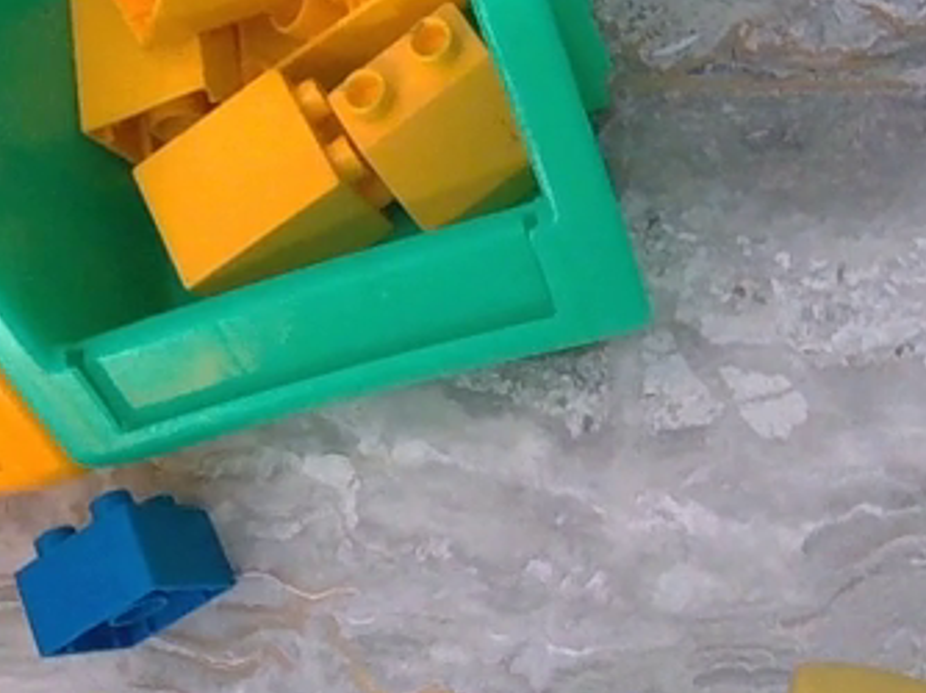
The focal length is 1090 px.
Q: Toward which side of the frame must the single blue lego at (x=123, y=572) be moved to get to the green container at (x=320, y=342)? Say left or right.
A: Right
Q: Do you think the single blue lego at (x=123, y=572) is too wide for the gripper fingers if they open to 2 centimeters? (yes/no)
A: Yes
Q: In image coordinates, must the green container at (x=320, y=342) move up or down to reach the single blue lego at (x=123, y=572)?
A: Down
